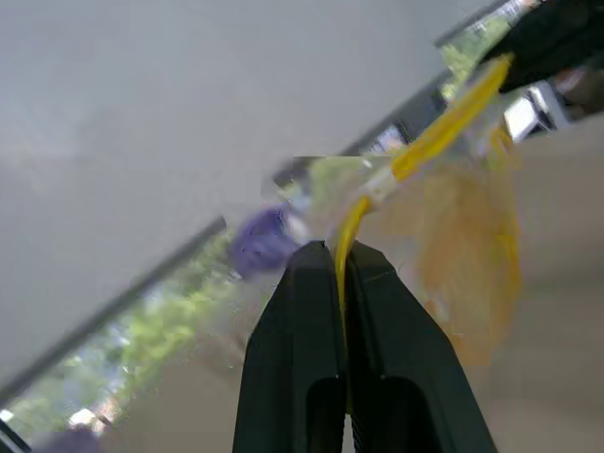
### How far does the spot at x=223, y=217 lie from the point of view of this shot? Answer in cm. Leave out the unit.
78.2

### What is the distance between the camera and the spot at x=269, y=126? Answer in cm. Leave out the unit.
82.3

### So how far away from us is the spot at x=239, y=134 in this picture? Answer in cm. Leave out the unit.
79.9

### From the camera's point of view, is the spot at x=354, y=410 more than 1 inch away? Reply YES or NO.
YES

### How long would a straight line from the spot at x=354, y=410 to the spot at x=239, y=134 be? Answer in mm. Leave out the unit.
772

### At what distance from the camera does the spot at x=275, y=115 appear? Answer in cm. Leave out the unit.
82.6

